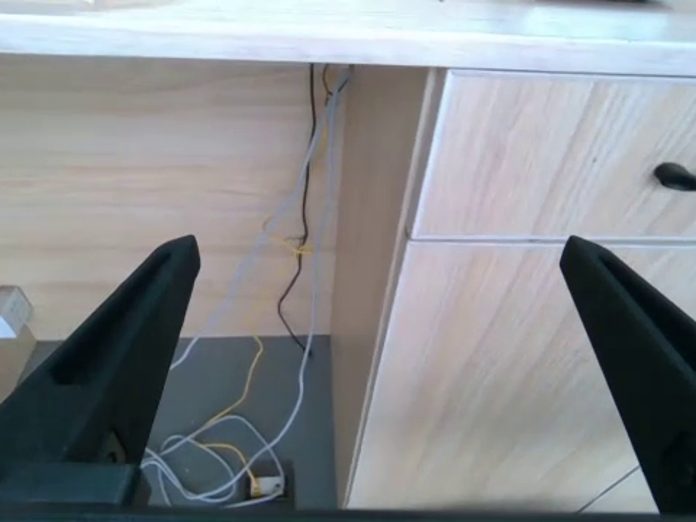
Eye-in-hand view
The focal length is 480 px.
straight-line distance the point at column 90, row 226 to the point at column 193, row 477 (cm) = 56.2
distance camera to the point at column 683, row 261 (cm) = 37.2
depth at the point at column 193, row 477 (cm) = 102.2
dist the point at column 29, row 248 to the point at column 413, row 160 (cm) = 100.6
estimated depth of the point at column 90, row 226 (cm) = 98.4
